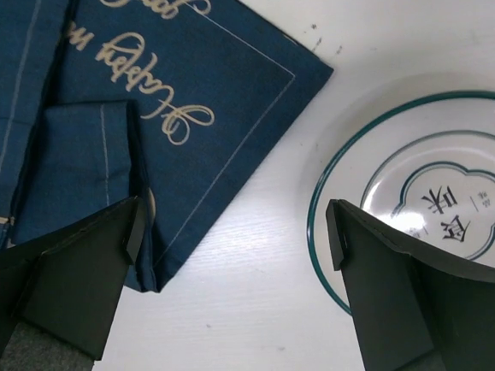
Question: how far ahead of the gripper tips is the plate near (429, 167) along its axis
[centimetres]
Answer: 6.1 cm.

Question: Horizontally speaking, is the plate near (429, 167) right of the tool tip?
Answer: Yes.

